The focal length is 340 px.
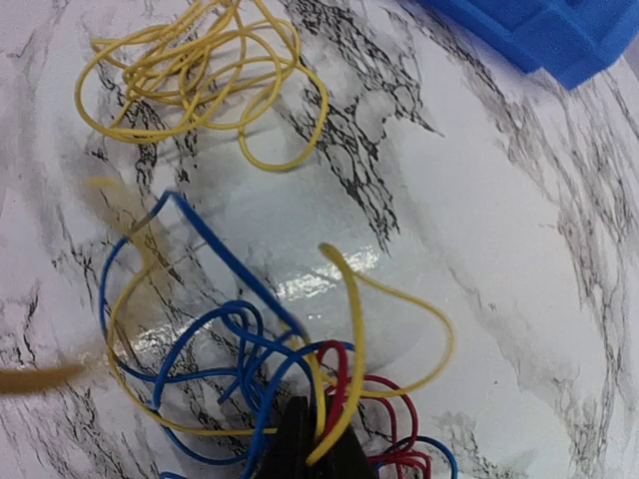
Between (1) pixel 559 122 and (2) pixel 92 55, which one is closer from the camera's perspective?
(2) pixel 92 55

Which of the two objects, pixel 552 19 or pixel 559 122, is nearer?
pixel 552 19

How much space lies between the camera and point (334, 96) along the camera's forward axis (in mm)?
131

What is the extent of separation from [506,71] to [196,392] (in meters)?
0.21

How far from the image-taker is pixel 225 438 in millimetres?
104

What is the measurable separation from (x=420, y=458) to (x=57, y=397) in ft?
0.47

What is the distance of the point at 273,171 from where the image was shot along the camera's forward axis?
4.78 inches

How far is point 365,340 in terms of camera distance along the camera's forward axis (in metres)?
0.12

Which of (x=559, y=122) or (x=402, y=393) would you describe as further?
(x=559, y=122)

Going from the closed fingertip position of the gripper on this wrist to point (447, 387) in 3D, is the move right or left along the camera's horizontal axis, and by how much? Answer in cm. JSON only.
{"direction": "right", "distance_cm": 5.3}

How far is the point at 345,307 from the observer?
119 millimetres

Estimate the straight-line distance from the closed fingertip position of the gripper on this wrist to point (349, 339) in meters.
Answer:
0.03

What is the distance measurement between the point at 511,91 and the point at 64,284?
224 mm

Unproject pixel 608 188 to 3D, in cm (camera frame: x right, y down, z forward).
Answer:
(18.6, -3.1, 15.8)

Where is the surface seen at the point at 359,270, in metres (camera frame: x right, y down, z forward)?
(0.017, 0.012, 0.122)

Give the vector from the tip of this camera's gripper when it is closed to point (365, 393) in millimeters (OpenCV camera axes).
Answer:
(18, 4, 19)

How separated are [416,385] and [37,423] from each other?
0.495 feet

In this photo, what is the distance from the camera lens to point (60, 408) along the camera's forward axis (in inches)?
3.71

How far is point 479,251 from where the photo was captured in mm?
132

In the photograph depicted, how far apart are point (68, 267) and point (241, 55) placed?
0.11m

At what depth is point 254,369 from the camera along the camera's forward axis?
110mm

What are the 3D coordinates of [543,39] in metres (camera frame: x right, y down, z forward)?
(0.106, -0.090, 0.114)

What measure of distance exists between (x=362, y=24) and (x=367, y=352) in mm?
143

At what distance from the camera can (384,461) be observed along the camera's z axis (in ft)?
0.35

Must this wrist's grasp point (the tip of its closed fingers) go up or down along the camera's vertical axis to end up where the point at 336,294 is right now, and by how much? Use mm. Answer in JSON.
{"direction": "up", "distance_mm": 32}
